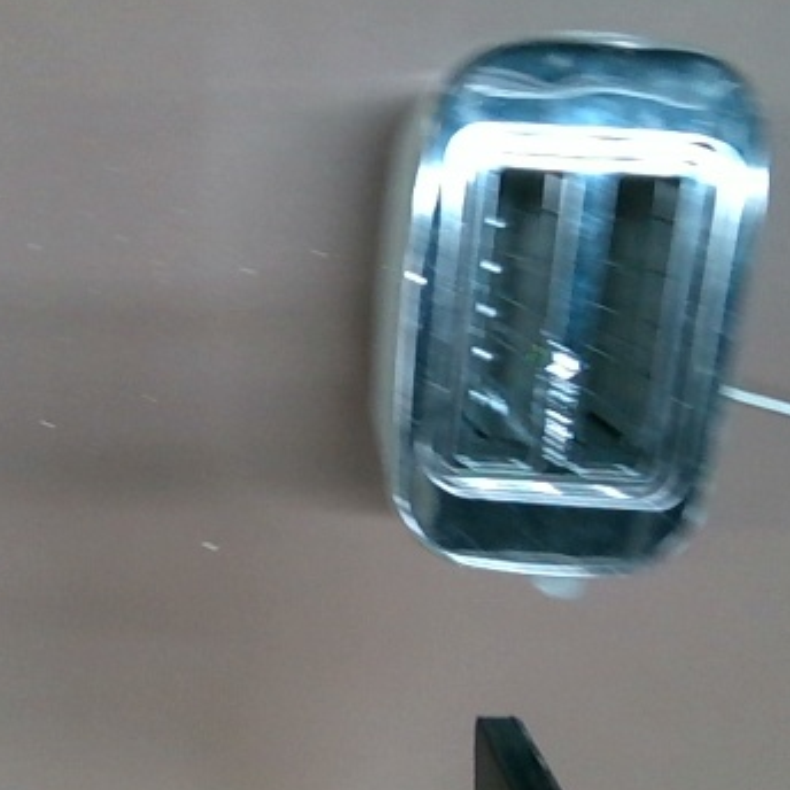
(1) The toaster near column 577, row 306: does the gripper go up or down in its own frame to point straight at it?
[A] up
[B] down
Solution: A
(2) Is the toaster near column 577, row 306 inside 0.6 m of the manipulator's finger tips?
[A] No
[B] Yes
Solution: B
